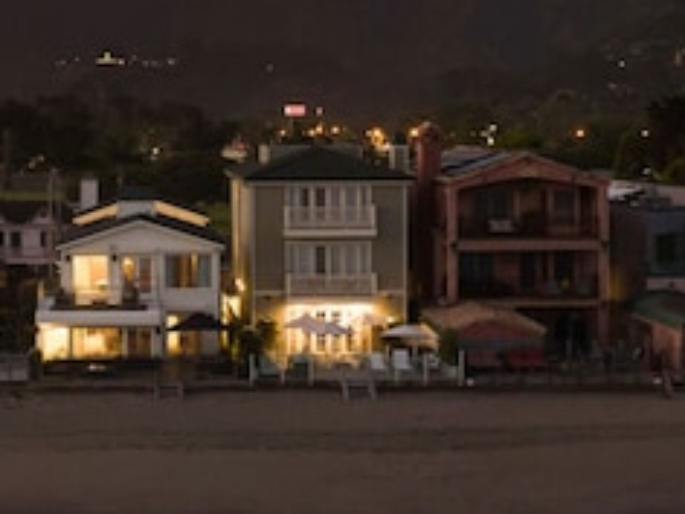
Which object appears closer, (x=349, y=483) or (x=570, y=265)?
(x=349, y=483)

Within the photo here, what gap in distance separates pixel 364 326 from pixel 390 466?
10.6 metres

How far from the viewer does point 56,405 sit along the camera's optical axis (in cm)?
3414

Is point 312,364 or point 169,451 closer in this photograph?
point 169,451

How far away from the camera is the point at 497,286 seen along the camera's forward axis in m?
42.1

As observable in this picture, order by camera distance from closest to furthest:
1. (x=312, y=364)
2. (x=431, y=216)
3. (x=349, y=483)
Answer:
(x=349, y=483) → (x=312, y=364) → (x=431, y=216)

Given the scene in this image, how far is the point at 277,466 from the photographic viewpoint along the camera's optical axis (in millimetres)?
30239

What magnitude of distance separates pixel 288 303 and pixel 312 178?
354 centimetres

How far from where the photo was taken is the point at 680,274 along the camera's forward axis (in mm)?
43140

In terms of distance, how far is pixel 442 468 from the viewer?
99.5ft

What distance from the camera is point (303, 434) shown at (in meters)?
32.3

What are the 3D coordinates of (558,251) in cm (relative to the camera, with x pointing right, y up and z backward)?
(601, 17, -4225)

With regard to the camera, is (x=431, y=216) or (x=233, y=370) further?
(x=431, y=216)

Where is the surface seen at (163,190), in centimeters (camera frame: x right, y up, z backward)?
(-902, 337, -7417)

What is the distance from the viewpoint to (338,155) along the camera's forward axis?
42183mm

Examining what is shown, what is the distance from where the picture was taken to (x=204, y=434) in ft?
105

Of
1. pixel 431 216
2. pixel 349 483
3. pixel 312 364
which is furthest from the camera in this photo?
pixel 431 216

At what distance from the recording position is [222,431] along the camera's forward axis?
1271 inches

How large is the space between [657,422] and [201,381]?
10.6m

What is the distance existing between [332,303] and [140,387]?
7.43 m

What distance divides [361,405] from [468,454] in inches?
162

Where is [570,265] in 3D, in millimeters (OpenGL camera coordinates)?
(6360, -239, -42485)

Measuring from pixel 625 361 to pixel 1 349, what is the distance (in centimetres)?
1630
